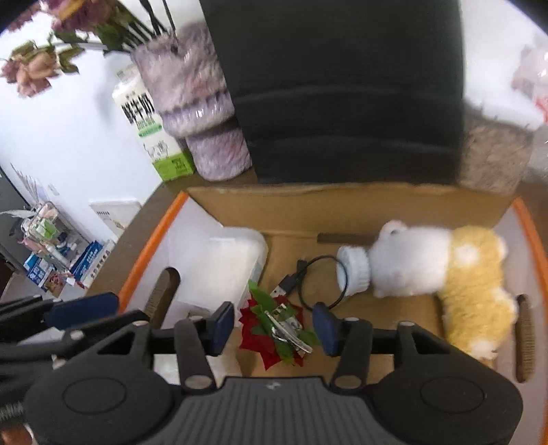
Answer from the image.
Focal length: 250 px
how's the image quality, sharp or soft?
a bit soft and grainy

please estimate depth for the point at (277, 327)
17.1 centimeters or so.

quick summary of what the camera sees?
A black gripper is over an open bin holding a white and yellow plush, a red and green leafy item, a black cable loop and a white object, with a vase of flowers behind it.

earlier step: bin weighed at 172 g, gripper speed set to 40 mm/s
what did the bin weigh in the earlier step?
172 g

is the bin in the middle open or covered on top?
open on top

